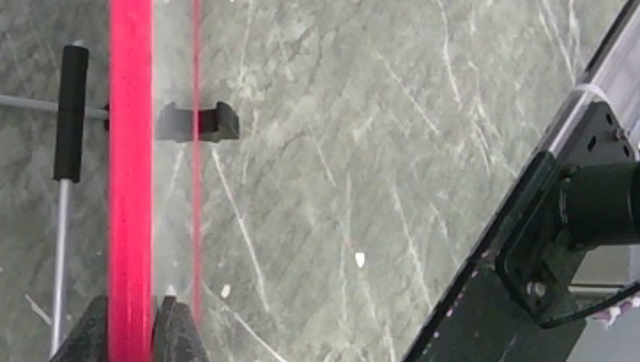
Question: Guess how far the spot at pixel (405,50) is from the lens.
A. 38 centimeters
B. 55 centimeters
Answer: B. 55 centimeters

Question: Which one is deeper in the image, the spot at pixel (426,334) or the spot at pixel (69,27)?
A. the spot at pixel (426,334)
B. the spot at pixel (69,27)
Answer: A. the spot at pixel (426,334)

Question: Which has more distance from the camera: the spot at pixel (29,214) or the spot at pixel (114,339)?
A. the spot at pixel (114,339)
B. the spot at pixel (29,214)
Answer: B. the spot at pixel (29,214)

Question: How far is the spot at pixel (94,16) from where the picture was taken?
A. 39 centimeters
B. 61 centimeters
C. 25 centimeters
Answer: A. 39 centimeters

